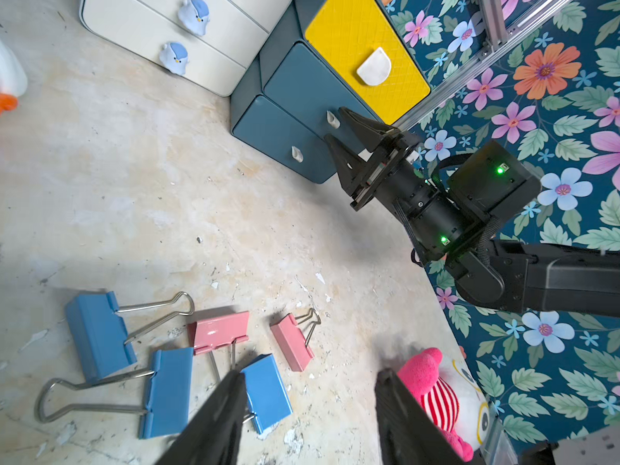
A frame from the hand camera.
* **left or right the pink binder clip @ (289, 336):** left
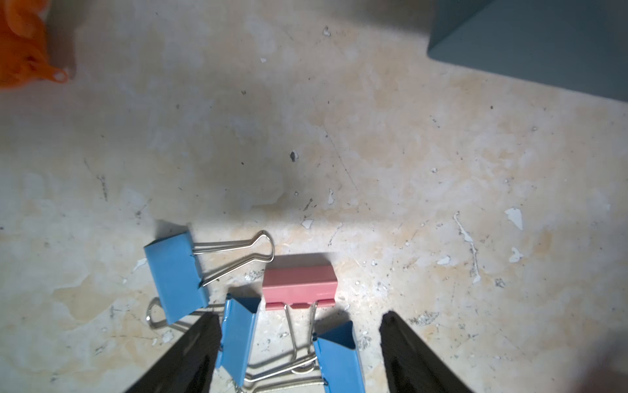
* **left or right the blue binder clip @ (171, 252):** left
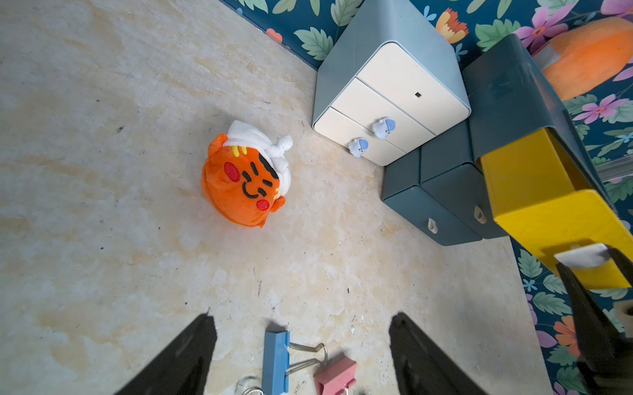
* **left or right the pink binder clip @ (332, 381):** right
